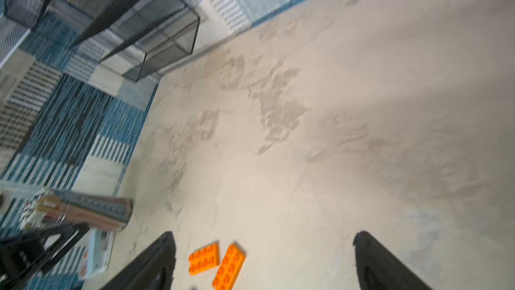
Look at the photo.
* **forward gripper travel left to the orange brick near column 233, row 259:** 126 mm.
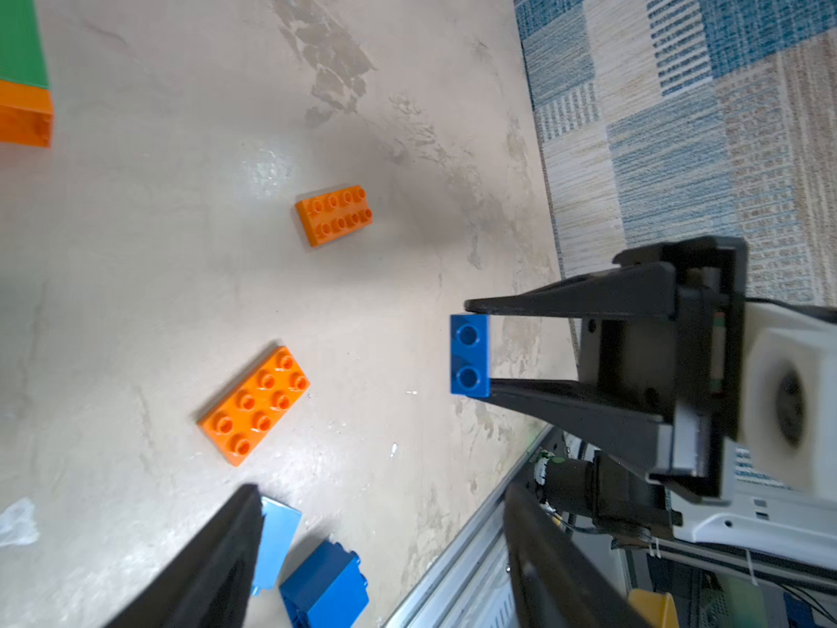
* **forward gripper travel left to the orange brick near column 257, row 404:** 97 mm.
